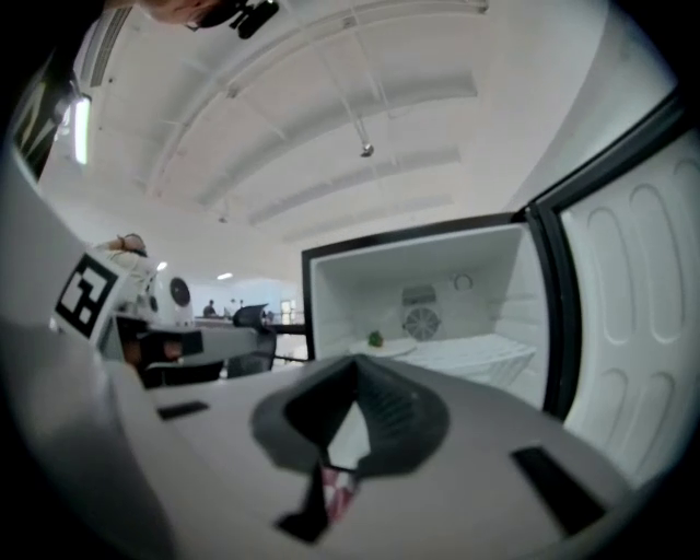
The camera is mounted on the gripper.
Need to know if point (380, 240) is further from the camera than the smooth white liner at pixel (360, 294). no
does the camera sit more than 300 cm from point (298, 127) no
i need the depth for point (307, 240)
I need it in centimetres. 430.7 cm
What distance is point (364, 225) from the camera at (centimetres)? 409.0 cm
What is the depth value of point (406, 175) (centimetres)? 287.6 cm
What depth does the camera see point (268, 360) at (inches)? 26.7 in
